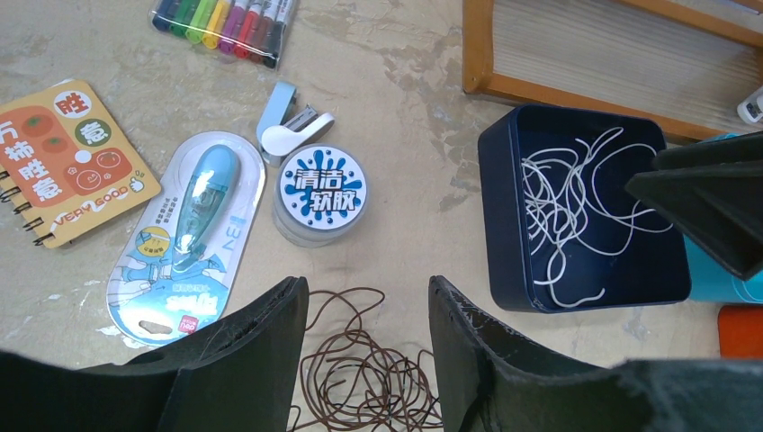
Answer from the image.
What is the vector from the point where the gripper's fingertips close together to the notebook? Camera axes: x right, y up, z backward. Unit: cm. [-21.3, 5.8, -12.2]
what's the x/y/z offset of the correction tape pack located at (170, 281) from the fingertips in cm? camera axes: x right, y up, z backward [-15.2, -2.0, -13.5]
